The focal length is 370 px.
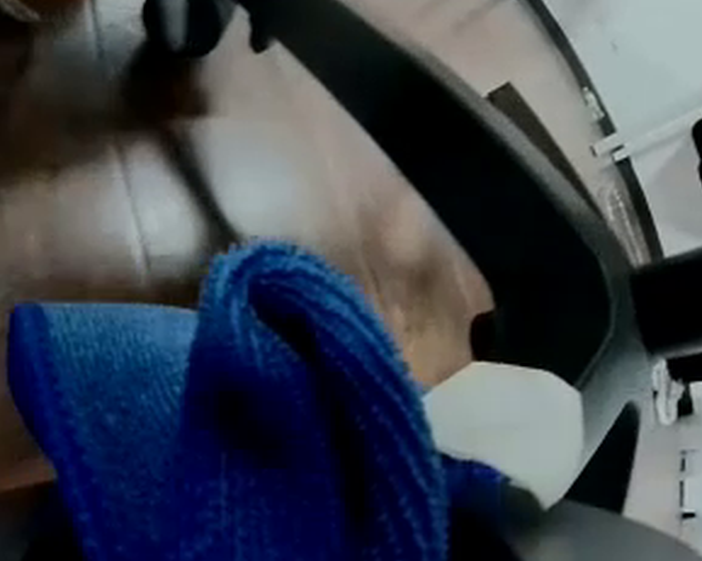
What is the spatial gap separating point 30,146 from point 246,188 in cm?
13.7

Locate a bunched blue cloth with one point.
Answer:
(236, 479)

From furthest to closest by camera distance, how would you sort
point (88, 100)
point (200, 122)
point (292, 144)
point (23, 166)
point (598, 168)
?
point (598, 168), point (292, 144), point (200, 122), point (88, 100), point (23, 166)

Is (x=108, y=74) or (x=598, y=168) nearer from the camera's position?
(x=108, y=74)

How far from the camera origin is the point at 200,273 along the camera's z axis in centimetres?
19.8

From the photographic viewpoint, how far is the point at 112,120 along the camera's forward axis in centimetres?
18.2

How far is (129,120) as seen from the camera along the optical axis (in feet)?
0.621

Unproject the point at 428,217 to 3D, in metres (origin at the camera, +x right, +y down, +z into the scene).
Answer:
(0.080, -0.064, 0.374)

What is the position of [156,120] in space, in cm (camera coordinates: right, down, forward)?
(-12.2, -10.4, 20.2)

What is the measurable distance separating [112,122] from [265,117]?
118mm

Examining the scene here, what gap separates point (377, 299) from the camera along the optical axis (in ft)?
0.953

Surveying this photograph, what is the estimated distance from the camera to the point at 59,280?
0.478 ft

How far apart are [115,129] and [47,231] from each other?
0.078m

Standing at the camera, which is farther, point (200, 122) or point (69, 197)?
point (200, 122)

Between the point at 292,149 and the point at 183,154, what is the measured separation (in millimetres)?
92

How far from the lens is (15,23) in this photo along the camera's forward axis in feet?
0.474

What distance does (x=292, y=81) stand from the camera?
29.7 cm

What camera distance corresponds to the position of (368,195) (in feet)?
1.045
